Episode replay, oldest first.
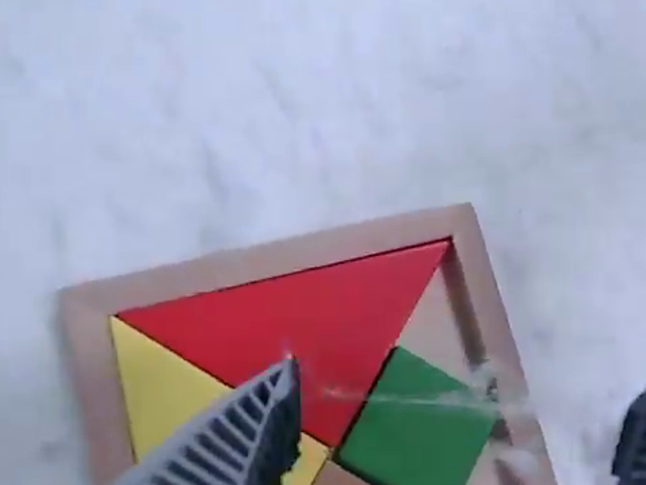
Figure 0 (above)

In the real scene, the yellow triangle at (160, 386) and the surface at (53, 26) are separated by 10.8 cm, point to point.
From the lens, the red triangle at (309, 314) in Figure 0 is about 16.2 cm away.
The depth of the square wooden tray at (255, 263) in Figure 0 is 16.4 cm.
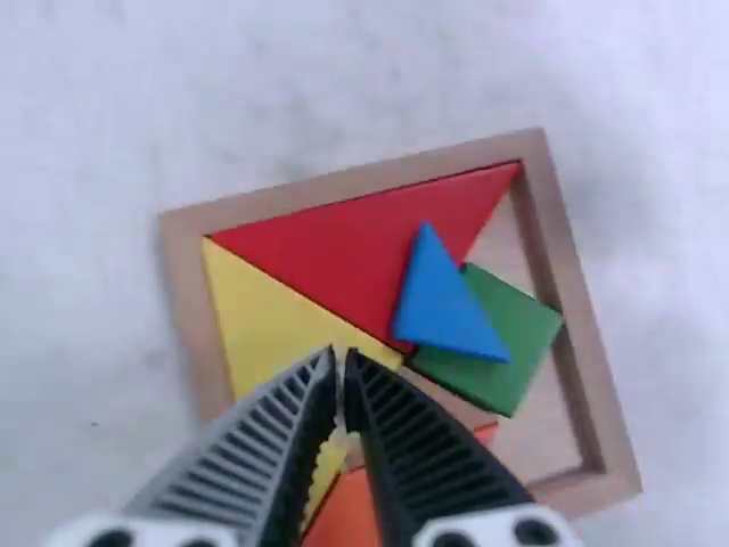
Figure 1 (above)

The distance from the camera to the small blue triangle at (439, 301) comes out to 14.0 cm.
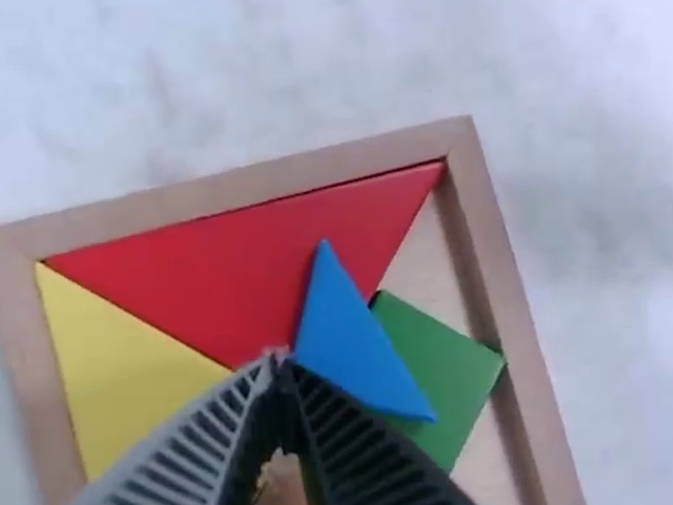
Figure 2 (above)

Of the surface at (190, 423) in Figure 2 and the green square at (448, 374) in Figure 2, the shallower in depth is the surface at (190, 423) in Figure 2.
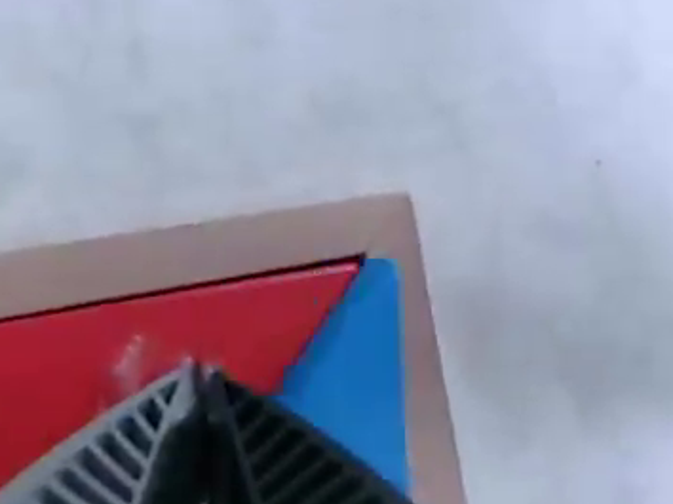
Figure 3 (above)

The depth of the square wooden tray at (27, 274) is 11.8 cm.
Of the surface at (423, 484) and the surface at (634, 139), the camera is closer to the surface at (423, 484).
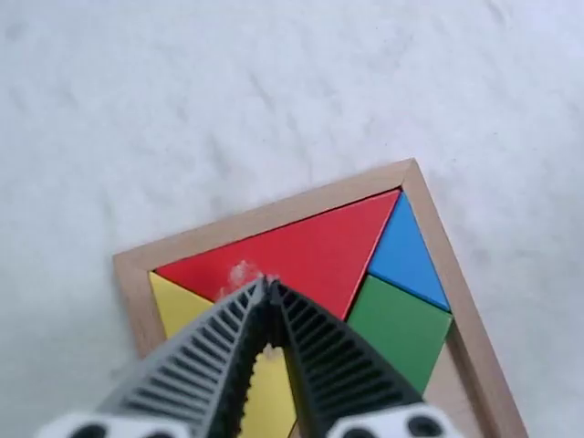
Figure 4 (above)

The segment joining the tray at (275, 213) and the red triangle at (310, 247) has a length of 1.8 cm.
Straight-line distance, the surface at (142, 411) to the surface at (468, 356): 11.3 cm.
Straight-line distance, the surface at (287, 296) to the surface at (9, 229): 10.5 cm.
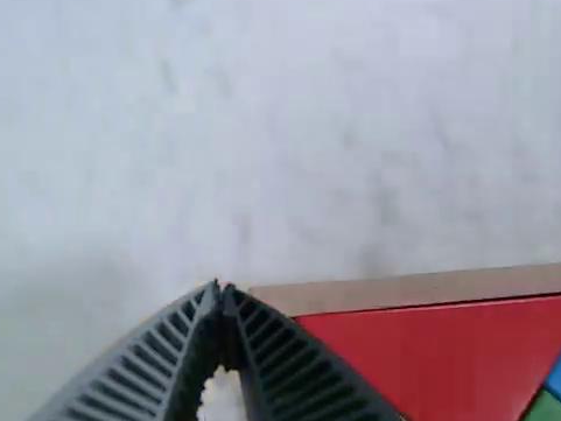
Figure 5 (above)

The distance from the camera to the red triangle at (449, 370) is 15.0 cm.
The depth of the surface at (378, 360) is 14.8 cm.
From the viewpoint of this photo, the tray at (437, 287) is 15.6 cm away.
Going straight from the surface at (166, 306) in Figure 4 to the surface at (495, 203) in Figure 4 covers 13.1 cm.
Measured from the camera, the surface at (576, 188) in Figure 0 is 19.5 cm away.
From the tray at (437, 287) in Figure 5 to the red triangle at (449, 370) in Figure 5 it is 2.3 cm.
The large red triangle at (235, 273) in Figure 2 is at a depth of 12.7 cm.
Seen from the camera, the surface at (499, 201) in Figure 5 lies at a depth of 17.5 cm.
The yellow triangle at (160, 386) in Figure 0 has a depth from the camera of 15.2 cm.
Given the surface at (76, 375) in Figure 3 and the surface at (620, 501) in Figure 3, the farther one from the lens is the surface at (620, 501) in Figure 3.
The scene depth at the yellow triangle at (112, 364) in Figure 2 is 11.9 cm.
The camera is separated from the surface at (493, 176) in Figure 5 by 17.6 cm.
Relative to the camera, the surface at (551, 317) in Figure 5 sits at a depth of 15.9 cm.
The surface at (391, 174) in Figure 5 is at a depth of 17.1 cm.
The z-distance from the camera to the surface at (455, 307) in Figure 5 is 15.5 cm.
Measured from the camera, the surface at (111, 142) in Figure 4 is 15.5 cm away.
